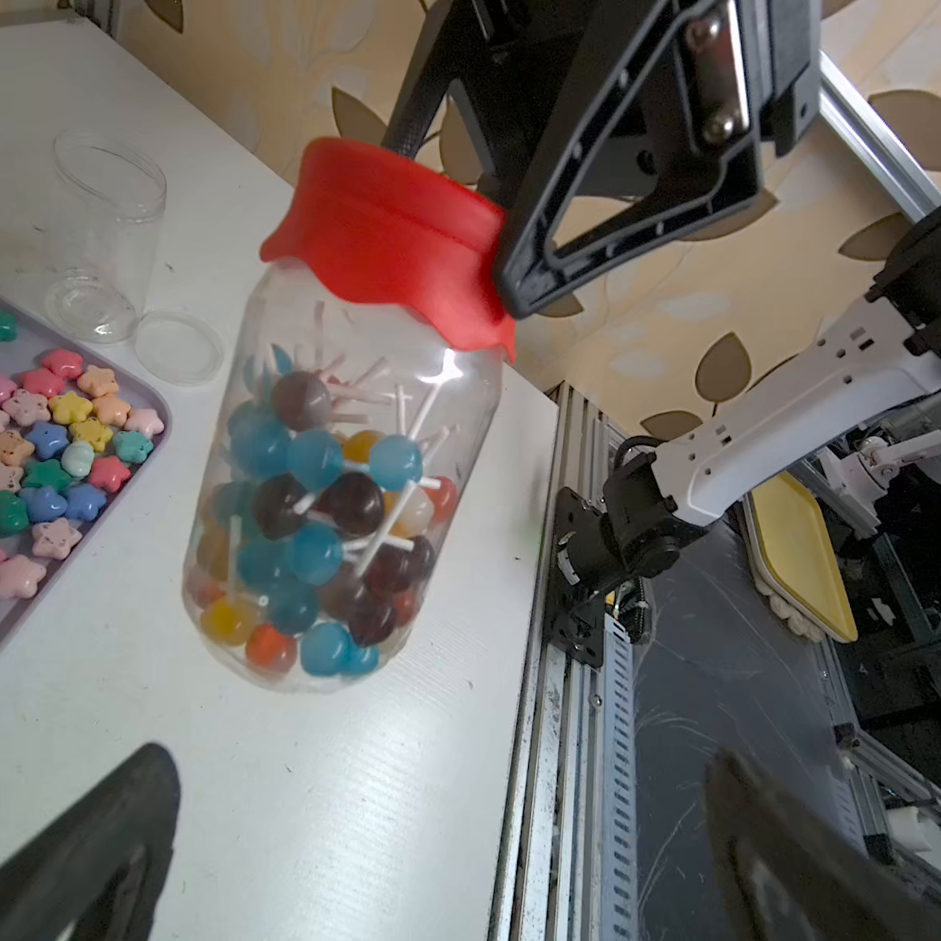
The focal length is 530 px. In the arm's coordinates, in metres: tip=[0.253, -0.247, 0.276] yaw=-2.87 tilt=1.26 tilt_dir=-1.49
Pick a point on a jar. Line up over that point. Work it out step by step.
Jar: pixel (358, 492)
Going straight down, the gripper lands at: (166, 907)
Offset right in the picture ≈ -0.019 m (measured in the arm's xy plane; from this camera angle, the point appears right of the landing spot)
Offset up in the picture ≈ 0.062 m
Picture right, in the arm's axes = (cos(yaw), sin(yaw)) = (cos(-2.87), sin(-2.87)) = (-0.963, -0.268)
Picture up, in the arm's axes = (-sin(yaw), cos(yaw)) = (0.268, -0.963)
Move = offset right * picture right + offset up * picture up = -0.019 * (-0.963, -0.268) + 0.062 * (0.268, -0.963) = (0.035, -0.055) m
Target = tip + move = (0.253, -0.247) + (0.035, -0.055) = (0.288, -0.302) m
Length of the move = sqrt(0.035^2 + (-0.055)^2) = 0.065 m
Already lined up (within 0.02 m)? 0.065 >= 0.02, so no
